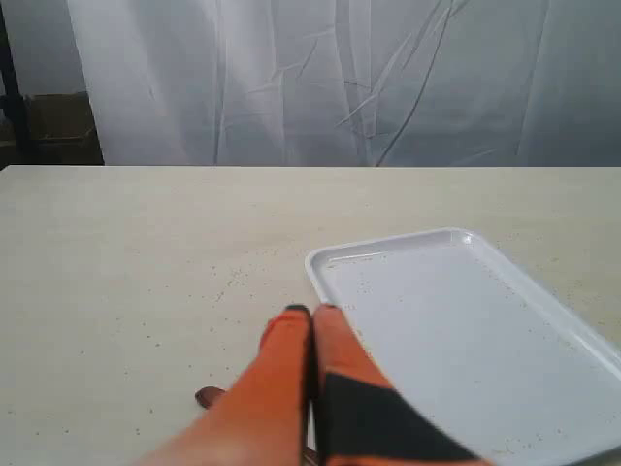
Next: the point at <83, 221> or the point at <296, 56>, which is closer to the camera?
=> the point at <83, 221>
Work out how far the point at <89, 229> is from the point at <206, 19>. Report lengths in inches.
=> 14.7 in
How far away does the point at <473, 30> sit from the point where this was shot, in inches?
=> 28.6 in
